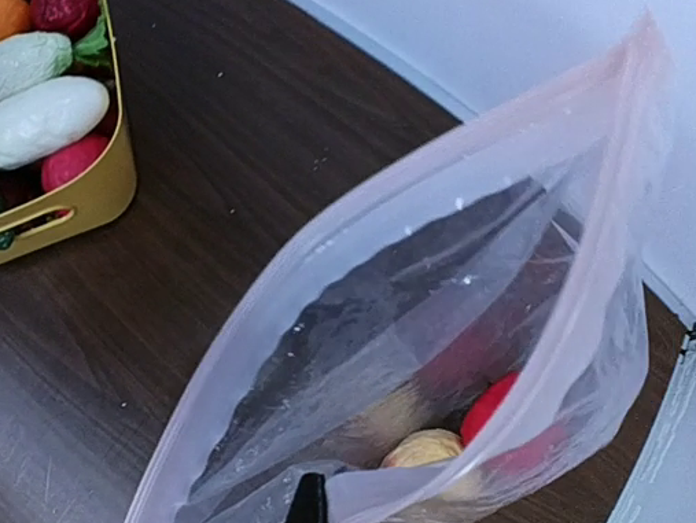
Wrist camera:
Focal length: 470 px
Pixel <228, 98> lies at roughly 43.4cm from the camera.
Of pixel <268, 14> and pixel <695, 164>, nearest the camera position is pixel <695, 164>.
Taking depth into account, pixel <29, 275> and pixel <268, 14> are 37.6cm apart.
